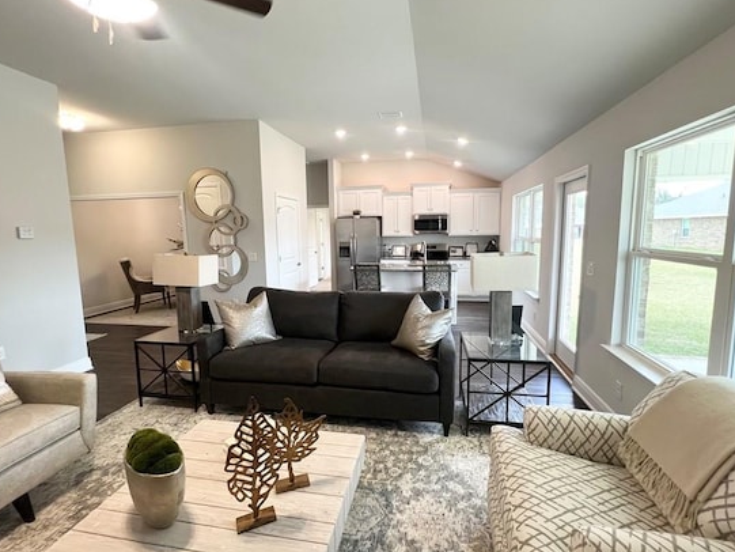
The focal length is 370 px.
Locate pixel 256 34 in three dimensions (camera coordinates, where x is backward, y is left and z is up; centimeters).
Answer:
(-270, 81, 177)

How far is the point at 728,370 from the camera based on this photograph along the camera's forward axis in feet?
5.85

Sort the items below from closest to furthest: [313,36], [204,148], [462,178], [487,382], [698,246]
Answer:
[698,246], [313,36], [487,382], [204,148], [462,178]

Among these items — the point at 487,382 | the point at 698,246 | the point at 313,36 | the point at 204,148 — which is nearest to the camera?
the point at 698,246

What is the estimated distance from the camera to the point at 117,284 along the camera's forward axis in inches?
272

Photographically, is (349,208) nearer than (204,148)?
No

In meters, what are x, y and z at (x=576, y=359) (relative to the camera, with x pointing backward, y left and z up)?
(-3.35, -1.91, -0.76)

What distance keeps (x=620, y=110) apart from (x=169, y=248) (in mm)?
7424

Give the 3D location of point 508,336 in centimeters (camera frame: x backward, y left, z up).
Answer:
(-278, -107, -45)

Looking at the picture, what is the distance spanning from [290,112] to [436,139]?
224 centimetres

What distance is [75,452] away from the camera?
205 centimetres

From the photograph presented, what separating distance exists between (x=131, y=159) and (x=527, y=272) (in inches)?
207

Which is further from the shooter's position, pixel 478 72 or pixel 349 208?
pixel 349 208

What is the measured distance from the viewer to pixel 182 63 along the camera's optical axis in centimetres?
320

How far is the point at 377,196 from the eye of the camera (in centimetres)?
761

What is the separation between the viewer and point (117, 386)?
3.47 meters

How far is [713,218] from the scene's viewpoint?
1.90 meters

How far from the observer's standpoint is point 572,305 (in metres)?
3.88

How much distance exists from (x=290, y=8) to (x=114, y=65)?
6.23 feet

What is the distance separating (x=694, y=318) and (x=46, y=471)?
3.57 metres

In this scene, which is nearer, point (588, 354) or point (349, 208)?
point (588, 354)

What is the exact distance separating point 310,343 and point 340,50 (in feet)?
7.69

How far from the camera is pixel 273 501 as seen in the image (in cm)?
141
